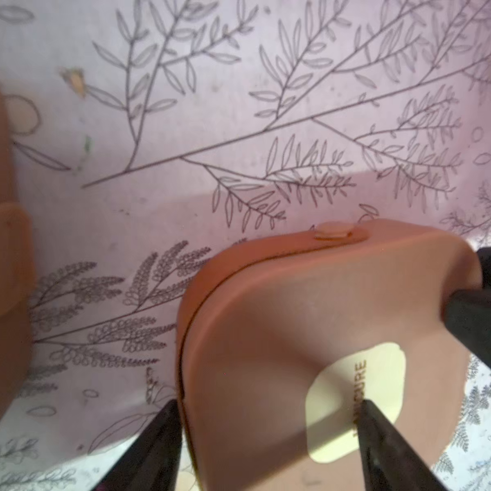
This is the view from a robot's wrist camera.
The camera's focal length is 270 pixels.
Quick one: fingertip distance to the brown case seen at (301, 307)? Measure in centimeters. Reply in plain English. -> The Euclidean distance from the gripper fingertips to the brown case seen at (301, 307) is 4.3 centimeters.
